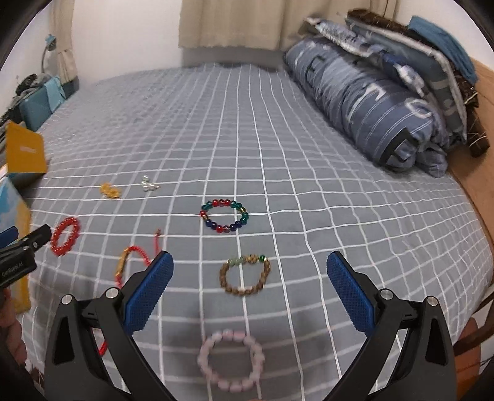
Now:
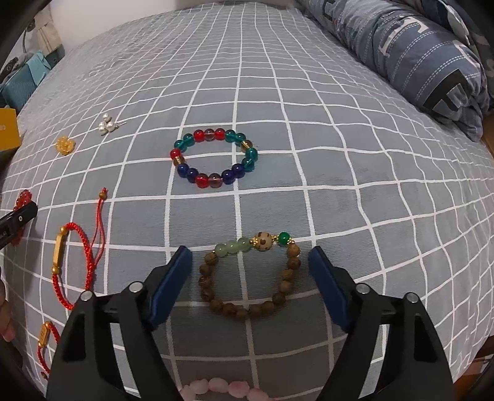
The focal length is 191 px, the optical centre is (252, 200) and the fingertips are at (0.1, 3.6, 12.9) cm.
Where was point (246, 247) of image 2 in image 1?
[243, 261]
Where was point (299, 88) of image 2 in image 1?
[277, 167]
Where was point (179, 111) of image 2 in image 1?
[200, 184]
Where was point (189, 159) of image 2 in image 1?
[211, 216]
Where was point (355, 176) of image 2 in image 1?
[304, 226]
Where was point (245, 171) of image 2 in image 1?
[242, 224]
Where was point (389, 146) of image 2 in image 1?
[332, 204]
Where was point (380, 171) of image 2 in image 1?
[322, 221]
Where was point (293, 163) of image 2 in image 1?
[268, 220]
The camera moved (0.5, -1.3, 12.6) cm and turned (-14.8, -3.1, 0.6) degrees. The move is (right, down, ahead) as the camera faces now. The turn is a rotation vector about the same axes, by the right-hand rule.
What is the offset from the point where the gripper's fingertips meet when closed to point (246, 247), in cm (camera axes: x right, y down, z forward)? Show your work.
In image 1: (243, 261)
Lens distortion: too large to triangulate
Estimated depth ≈ 11.4 cm
Right of the camera = (x − centre x) × depth / focal length = (246 − 252) × 11.4 / 191 = -0.4 cm
Down from the camera = (y − centre y) × depth / focal length = (247 − 200) × 11.4 / 191 = 2.8 cm
From the fingertips = (right, down, depth) − fingertips = (-0.4, 2.8, 11.4) − (0.1, 3.6, 12.9) = (-0.5, -0.8, -1.5) cm
Between the fingers? maybe
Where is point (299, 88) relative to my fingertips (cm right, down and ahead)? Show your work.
In image 1: (277, 167)
Lens distortion: too large to triangulate
Estimated depth ≈ 20.6 cm
Right of the camera ≈ 6.0 cm
Down from the camera ≈ -14.1 cm
From the fingertips = (right, down, depth) − fingertips = (6.0, -14.1, 20.6) − (0.1, 3.6, 12.9) = (5.9, -17.7, 7.7) cm
Between the fingers? no
